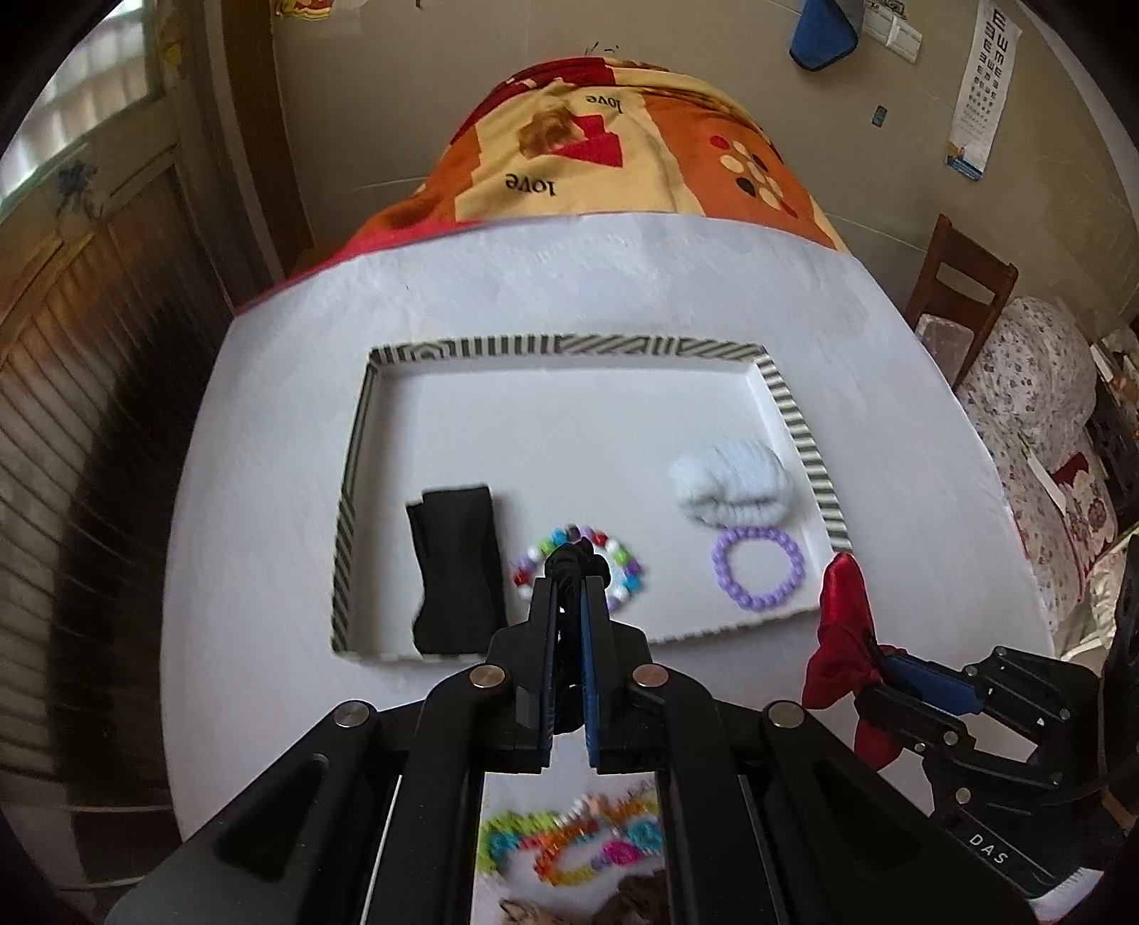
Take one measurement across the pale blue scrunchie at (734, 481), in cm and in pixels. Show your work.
Physical size ≈ 6.1 cm
Edges: (727, 439), (736, 528)
Size in pixels = √((736 − 727)² + (528 − 439)²) = 89 px
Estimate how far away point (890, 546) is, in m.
0.301
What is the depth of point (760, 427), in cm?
34.7
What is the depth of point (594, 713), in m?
0.073
